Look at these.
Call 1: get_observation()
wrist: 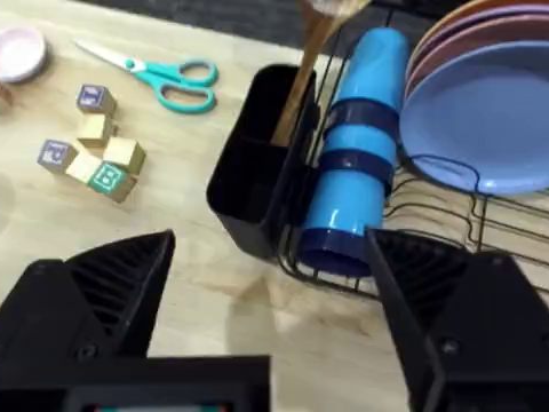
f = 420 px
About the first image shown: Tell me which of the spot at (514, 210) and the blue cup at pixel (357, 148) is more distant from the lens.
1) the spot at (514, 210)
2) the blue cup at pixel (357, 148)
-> 1
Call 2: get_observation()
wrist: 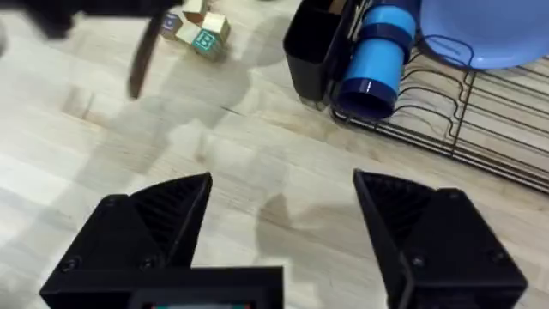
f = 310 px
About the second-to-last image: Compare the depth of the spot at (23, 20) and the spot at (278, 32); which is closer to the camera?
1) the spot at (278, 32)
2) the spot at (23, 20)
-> 2
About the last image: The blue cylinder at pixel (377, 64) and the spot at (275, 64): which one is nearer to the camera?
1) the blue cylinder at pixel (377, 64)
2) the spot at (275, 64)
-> 1
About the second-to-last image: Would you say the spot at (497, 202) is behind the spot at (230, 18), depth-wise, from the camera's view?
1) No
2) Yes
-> 1
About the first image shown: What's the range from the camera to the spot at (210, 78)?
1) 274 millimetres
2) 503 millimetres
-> 2
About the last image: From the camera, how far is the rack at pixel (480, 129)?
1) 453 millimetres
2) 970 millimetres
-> 1
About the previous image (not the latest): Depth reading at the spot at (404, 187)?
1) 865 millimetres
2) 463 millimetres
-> 2
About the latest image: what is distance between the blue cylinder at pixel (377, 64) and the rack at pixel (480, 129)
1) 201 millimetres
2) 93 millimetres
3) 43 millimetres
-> 1
